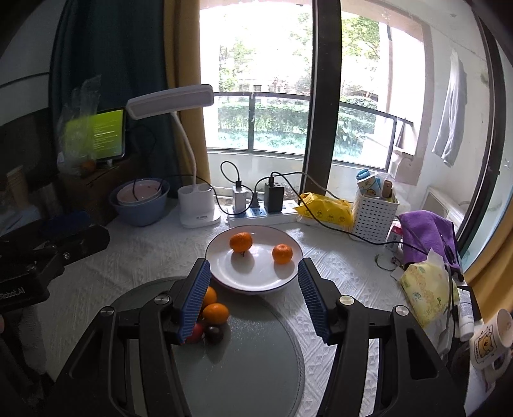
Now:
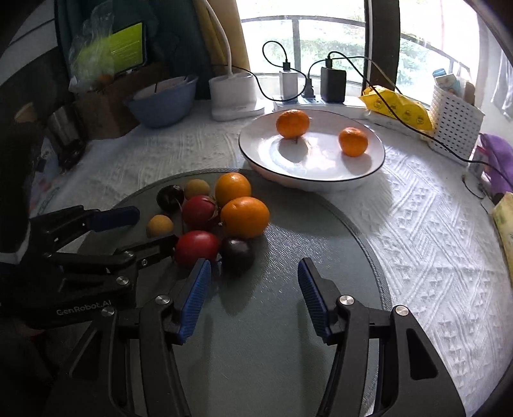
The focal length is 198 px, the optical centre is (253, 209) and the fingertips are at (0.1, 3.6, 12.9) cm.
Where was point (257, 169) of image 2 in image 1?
[217, 282]
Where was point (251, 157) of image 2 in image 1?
[214, 271]
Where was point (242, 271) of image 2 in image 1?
[216, 342]
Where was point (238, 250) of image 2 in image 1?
[214, 332]
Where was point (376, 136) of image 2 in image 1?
[300, 246]
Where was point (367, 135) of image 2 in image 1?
[292, 248]
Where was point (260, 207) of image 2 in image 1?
[223, 310]
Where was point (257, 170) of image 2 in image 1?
[218, 283]
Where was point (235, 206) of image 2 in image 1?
[210, 309]
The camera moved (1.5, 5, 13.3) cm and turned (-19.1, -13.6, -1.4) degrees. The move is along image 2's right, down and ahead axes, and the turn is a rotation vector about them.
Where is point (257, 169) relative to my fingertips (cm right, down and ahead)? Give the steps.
Same point in image 1: (217, 282)
Lens distortion: too large to triangulate
Estimated depth: about 18.9 cm
Right of the camera = (x - centre x) * depth / focal length = (257 - 253) * 18.9 / 198 = 0.4 cm
Down from the camera = (y - centre y) * depth / focal length = (169 - 209) * 18.9 / 198 = -3.8 cm
Offset = (right, down, depth) - fingertips = (0.4, -3.8, 18.9) - (0.1, 3.6, 12.9) = (0.3, -7.4, 6.0) cm
Would closing now pinch that exact spot? no
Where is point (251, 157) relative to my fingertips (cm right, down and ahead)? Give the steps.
Same point in image 1: (214, 271)
Lens distortion: too large to triangulate
Estimated depth: about 21.3 cm
Right of the camera: about -0.2 cm
Down from the camera: about -5.8 cm
Offset = (right, down, depth) - fingertips = (-0.2, -5.8, 21.3) - (0.1, 3.6, 12.9) = (-0.3, -9.4, 8.4) cm
Would closing now pinch that exact spot? no
